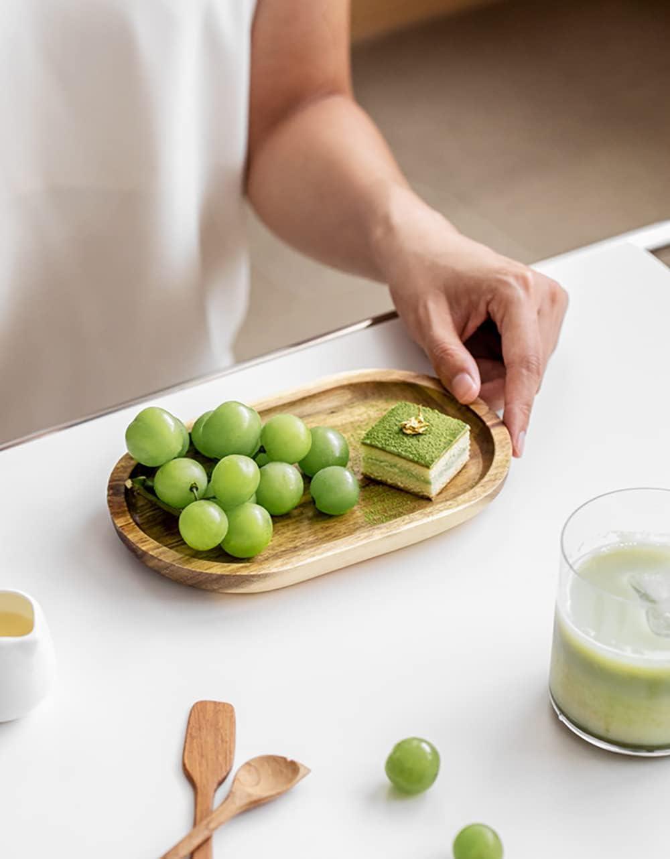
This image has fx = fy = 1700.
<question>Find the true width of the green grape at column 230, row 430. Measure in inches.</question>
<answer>1.1 in</answer>
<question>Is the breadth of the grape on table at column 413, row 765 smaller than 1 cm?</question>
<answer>nope</answer>
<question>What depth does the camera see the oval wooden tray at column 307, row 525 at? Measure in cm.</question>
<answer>88.9 cm</answer>
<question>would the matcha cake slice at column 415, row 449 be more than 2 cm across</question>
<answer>yep</answer>
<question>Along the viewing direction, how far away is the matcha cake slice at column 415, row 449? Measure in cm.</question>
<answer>88.5 cm</answer>
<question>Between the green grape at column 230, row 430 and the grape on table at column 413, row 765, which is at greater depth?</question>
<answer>the green grape</answer>
